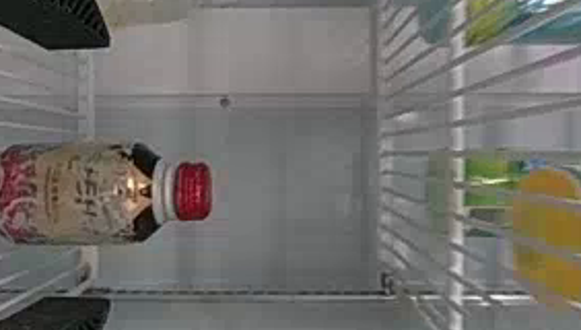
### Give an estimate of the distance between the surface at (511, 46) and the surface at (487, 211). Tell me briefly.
The distance is about 227 millimetres.

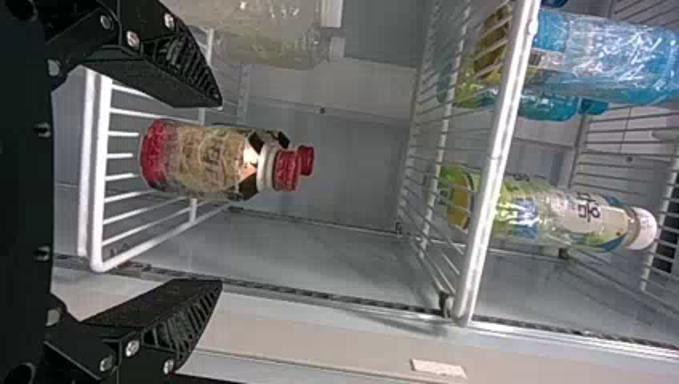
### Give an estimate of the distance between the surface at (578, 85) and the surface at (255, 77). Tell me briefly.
The distance is about 449 millimetres.

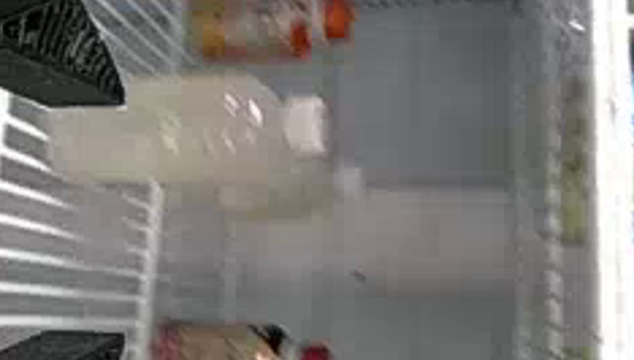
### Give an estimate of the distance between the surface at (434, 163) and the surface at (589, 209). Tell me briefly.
The distance is about 366 millimetres.

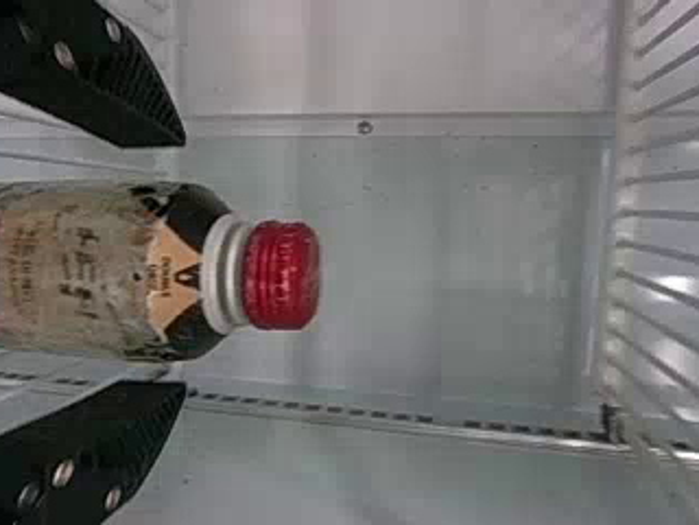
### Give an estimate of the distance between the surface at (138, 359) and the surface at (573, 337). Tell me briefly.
The distance is about 251 millimetres.

